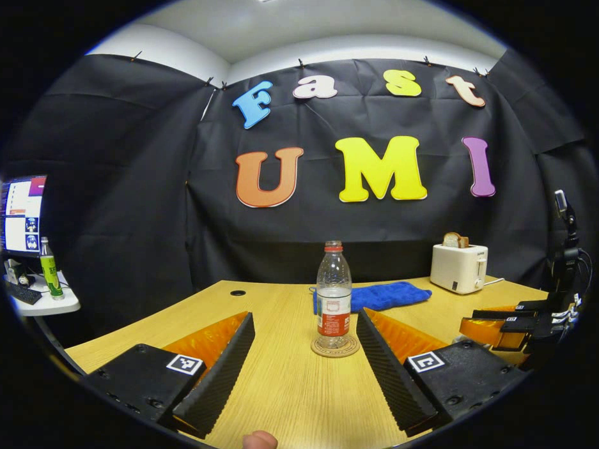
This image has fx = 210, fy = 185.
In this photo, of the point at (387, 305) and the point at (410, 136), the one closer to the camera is the point at (387, 305).
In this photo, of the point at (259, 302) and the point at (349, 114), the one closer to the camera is the point at (259, 302).
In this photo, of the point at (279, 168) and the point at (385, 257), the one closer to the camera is the point at (385, 257).
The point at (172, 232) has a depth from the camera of 70 centimetres.
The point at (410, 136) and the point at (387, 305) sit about 67 centimetres from each other.
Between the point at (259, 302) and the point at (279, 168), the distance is 55 centimetres.
